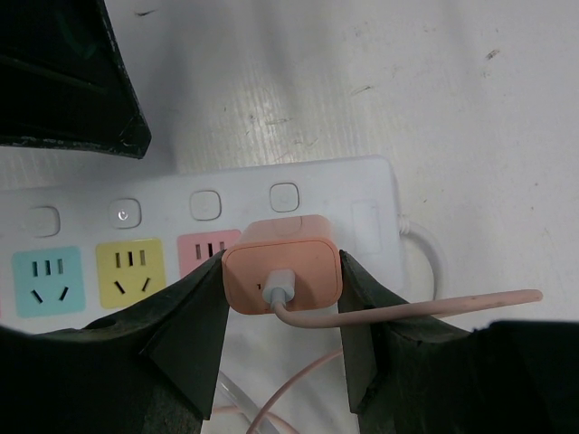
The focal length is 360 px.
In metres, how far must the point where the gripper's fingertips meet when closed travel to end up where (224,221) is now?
0.05

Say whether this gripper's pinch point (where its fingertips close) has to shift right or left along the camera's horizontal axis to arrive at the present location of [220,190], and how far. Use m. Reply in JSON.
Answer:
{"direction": "left", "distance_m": 0.035}

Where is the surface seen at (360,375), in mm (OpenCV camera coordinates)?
(16, 41, 89)

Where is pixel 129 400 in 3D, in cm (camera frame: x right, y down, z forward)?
(-2.9, 3.3, 6.2)

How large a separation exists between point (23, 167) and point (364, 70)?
0.22 metres

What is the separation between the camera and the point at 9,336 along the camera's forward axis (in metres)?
0.04

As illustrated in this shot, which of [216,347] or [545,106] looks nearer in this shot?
[216,347]

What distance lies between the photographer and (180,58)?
218 mm

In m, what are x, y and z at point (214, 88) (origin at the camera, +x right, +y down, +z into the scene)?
(-0.051, -0.079, 0.219)

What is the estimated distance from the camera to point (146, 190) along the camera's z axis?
0.19 metres

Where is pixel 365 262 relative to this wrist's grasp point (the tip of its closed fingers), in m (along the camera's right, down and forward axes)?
(0.042, 0.007, 0.043)

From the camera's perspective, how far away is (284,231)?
0.452 ft

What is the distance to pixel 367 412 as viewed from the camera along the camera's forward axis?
0.08 m

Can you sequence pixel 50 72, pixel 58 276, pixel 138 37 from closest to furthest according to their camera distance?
1. pixel 50 72
2. pixel 58 276
3. pixel 138 37

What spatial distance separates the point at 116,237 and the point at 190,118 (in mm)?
83

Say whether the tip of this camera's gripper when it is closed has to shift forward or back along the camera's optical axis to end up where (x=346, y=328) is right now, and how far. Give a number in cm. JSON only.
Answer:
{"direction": "back", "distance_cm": 3.3}

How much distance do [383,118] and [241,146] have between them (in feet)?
0.30

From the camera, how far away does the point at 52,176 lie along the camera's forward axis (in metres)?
0.21

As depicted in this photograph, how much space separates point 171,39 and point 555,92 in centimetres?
25.2

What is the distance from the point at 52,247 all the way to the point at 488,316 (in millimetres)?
259

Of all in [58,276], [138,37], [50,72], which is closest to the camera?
[50,72]

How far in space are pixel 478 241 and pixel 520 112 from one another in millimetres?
90

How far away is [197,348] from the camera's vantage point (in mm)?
96

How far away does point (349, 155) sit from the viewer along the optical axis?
22.4 cm

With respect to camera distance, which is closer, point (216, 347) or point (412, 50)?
point (216, 347)

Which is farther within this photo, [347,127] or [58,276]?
[347,127]

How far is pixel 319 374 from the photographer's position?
22.0cm
